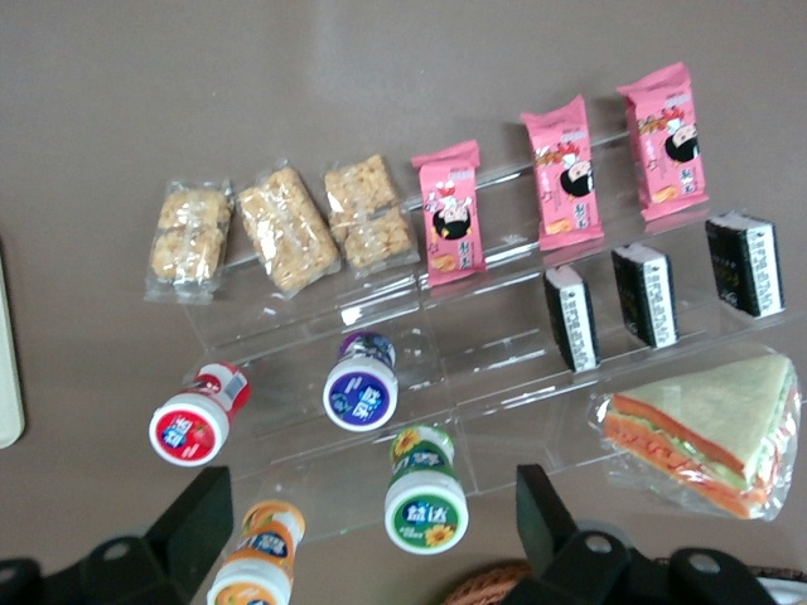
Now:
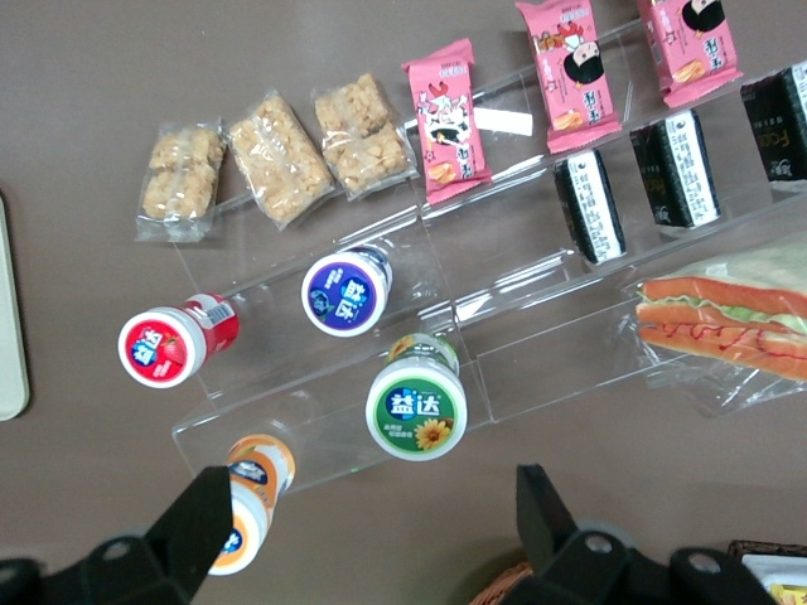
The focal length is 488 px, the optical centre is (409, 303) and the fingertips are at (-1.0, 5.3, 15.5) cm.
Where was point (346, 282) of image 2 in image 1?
[364, 389]
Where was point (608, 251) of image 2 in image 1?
[585, 363]
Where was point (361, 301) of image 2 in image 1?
[376, 404]
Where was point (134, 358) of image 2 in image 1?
[164, 441]
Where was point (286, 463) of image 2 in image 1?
[299, 525]
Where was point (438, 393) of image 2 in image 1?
[446, 506]
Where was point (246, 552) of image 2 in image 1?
out of view
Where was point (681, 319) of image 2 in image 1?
[640, 434]
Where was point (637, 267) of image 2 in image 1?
[608, 379]
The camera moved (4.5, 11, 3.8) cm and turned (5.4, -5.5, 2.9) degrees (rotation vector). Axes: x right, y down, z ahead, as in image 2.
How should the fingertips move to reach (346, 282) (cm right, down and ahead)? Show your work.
Same point in image 1: (364, 389)
Lens distortion: small
Corrected for the turn = (364, 389) rotated by (-5.4, 5.5, -2.9) degrees = (416, 438)
Parallax in y = 438 - 282 = 156 px
Pixels from centre = 438 - 303 = 135 px
Depth = (focal length * move down - pixels from centre * move ahead) / parallax = (488 * 11 - 135 * 3.8) / 156 = (5368 - 513) / 156 = 4855 / 156 = 31.1 cm
Right of the camera = (x - centre x) * depth / focal length = (346 - 409) * 31.1 / 488 = -4.0 cm
Down from the camera = (y - centre y) * depth / focal length = (282 - 303) * 31.1 / 488 = -1.3 cm
From the fingertips = (right, down, depth) - fingertips = (-4.0, -1.3, 31.1) - (-1.0, 5.3, 15.5) = (-3.0, -6.6, 15.6) cm
Would closing now pinch that exact spot? no
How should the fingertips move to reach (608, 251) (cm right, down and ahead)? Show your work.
Same point in image 1: (585, 363)
Lens distortion: small
Corrected for the turn = (585, 363) rotated by (-5.4, 5.5, -2.9) degrees = (648, 403)
Parallax in y = 403 - 251 = 152 px
Pixels from centre = 403 - 303 = 100 px
Depth = (focal length * move down - pixels from centre * move ahead) / parallax = (488 * 11 - 100 * 3.8) / 152 = (5368 - 380) / 152 = 4988 / 152 = 32.8 cm
Right of the camera = (x - centre x) * depth / focal length = (608 - 409) * 32.8 / 488 = 13.4 cm
Down from the camera = (y - centre y) * depth / focal length = (251 - 303) * 32.8 / 488 = -3.5 cm
From the fingertips = (right, down, depth) - fingertips = (13.4, -3.5, 32.8) - (-1.0, 5.3, 15.5) = (14.4, -8.8, 17.3) cm
Would closing now pinch that exact spot? no
